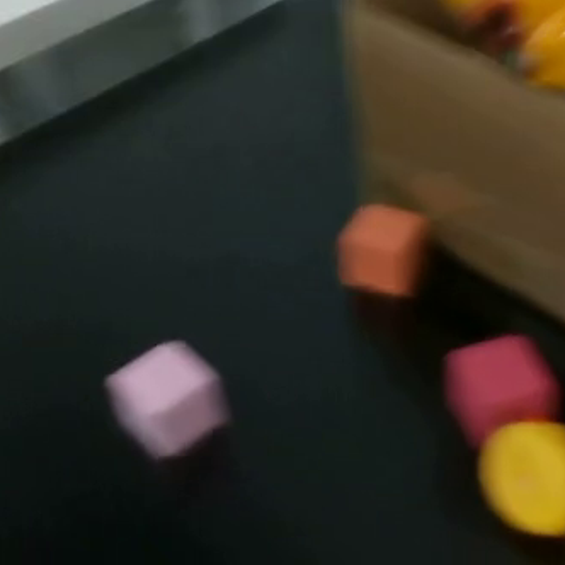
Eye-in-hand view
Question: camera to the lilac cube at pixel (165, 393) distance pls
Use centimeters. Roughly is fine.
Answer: 48 cm

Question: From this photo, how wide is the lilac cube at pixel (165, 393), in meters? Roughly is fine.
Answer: 0.05 m

